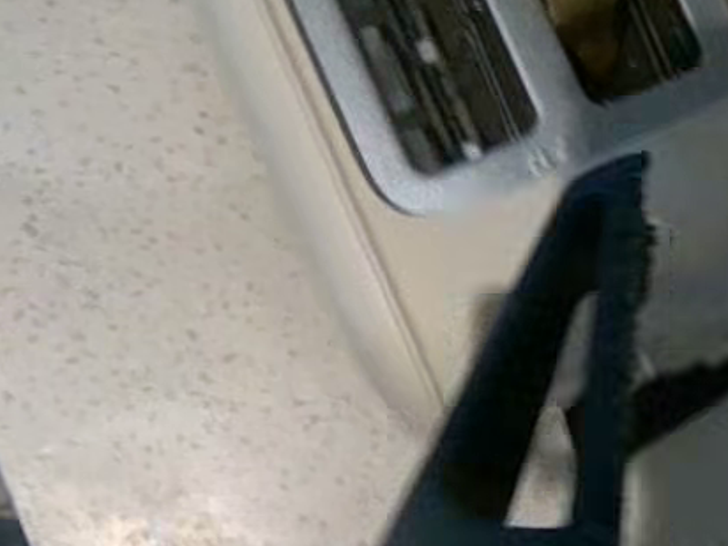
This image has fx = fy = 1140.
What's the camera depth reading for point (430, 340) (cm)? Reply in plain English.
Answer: 25.0 cm or so.
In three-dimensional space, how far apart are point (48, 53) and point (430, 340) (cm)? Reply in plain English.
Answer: Just about 22.0 cm.
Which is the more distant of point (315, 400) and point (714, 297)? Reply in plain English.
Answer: Point (315, 400), I'd say.
